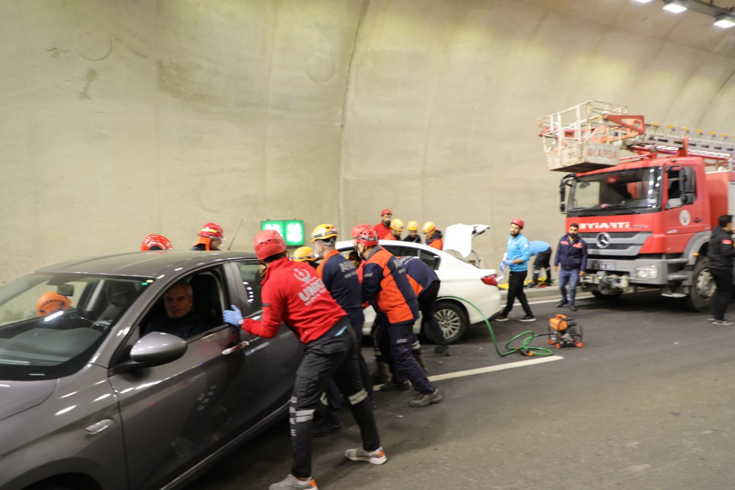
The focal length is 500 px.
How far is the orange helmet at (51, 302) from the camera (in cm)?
318.4
